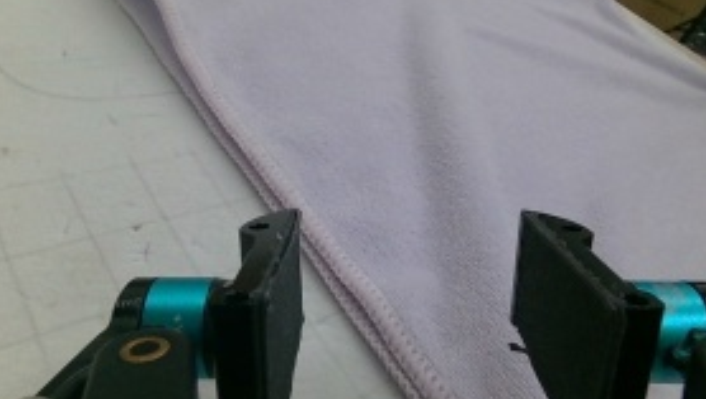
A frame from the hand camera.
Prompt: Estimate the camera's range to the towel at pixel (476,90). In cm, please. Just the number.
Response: 27.1

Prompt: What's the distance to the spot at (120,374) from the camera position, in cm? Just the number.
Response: 6.1

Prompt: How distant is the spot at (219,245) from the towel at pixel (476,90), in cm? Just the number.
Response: 16.4

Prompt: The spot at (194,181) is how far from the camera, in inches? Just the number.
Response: 6.7

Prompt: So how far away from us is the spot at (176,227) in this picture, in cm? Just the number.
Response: 15.6

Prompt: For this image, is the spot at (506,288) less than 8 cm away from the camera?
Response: Nope

